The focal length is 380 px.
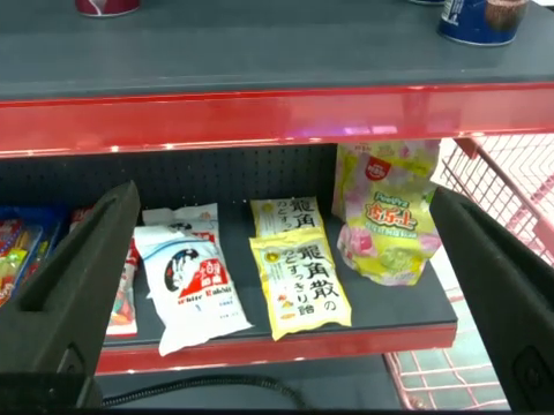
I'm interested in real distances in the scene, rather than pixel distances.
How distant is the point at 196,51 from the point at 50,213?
1.709 feet

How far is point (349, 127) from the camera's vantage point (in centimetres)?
29.0

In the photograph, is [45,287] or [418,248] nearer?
[45,287]

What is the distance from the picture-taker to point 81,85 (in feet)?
0.878

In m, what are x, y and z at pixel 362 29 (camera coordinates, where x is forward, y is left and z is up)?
(0.369, -0.082, 0.170)

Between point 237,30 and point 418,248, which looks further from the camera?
point 418,248

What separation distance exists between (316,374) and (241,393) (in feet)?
0.601

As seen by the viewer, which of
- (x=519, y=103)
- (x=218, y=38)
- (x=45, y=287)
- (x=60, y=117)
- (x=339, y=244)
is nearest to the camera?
(x=45, y=287)

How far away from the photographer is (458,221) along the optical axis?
116 millimetres

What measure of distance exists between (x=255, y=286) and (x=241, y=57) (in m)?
0.402

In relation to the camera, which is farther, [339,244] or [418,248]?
[339,244]

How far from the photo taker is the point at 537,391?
0.082 meters

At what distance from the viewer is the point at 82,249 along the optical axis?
9.4 centimetres

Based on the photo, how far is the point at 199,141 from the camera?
0.921 ft

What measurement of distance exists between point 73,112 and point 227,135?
111mm

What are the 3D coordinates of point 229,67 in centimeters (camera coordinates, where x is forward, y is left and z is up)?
(29.5, 3.7, 10.9)

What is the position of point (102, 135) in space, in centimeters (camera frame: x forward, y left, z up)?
(27.2, 12.8, 5.2)

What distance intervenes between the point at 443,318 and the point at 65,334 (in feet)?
2.092

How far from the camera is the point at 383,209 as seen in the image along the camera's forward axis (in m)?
0.580

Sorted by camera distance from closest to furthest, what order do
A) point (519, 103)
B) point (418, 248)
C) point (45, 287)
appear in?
point (45, 287) < point (519, 103) < point (418, 248)

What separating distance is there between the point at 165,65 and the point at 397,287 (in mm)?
516

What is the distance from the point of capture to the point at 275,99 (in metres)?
0.277

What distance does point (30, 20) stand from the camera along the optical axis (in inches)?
14.94
